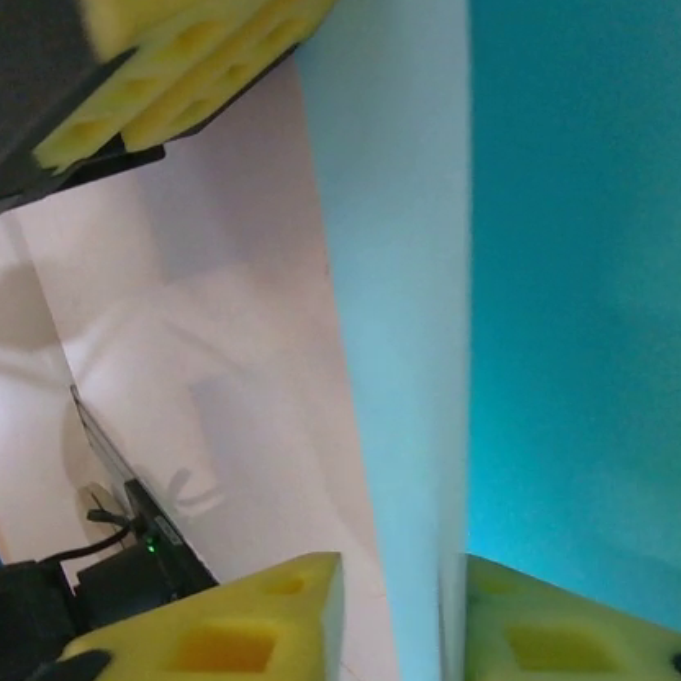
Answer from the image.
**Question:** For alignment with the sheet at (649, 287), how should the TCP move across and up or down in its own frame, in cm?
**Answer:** right: 3.2; up: 4.3

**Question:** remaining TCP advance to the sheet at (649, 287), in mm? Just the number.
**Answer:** 8

